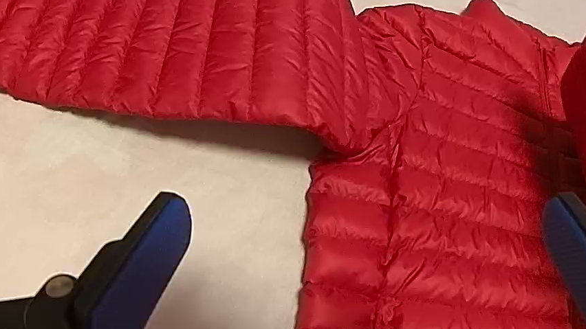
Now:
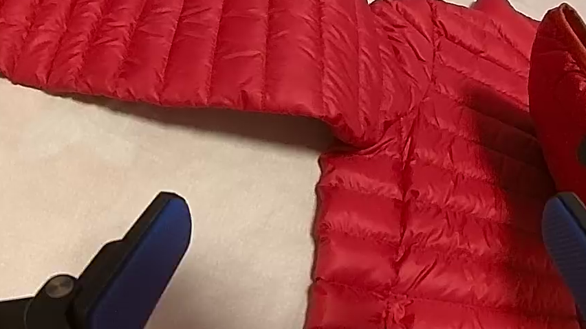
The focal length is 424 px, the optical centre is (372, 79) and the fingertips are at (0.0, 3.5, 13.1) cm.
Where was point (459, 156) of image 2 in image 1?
[447, 160]
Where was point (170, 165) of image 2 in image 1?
[165, 175]
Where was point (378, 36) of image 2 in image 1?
[364, 45]
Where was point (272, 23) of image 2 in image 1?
[258, 36]
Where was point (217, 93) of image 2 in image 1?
[207, 105]
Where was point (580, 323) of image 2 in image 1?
[575, 323]
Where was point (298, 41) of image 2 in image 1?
[283, 53]
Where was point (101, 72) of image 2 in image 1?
[97, 87]
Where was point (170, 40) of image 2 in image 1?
[162, 55]
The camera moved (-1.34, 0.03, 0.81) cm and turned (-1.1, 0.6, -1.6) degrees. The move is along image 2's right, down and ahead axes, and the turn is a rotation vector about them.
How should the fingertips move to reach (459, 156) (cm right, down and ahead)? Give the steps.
Match in image 1: (447, 160)
Lens distortion: small
With the camera's turn undone = (447, 160) rotated by (1.1, -0.6, 1.6) degrees = (440, 153)
Shift in x = 440 − 459 = -19 px
Pixels from centre = 440 − 372 = 68 px
Depth = (focal length × move right − pixels from centre × move ahead) ÷ shift = (424 × (-1.34) − 68 × 0.81) ÷ (-19) = (-568.16 − 55.08) ÷ (-19) = -623.24 ÷ (-19) = 32.8 cm
Right of the camera ≈ 6.9 cm
Down from the camera ≈ 6.1 cm
From the fingertips = (right, down, depth) − fingertips = (6.9, 6.1, 32.8) − (0.0, 3.5, 13.1) = (6.9, 2.6, 19.7) cm
Between the fingers? no
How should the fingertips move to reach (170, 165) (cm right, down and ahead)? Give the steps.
Match in image 1: (165, 175)
Lens distortion: too large to triangulate
Depth by eye ≈ 24.9 cm
Right of the camera ≈ -13.1 cm
Down from the camera ≈ 5.6 cm
From the fingertips = (right, down, depth) − fingertips = (-13.1, 5.6, 24.9) − (0.0, 3.5, 13.1) = (-13.1, 2.1, 11.8) cm
Between the fingers? no
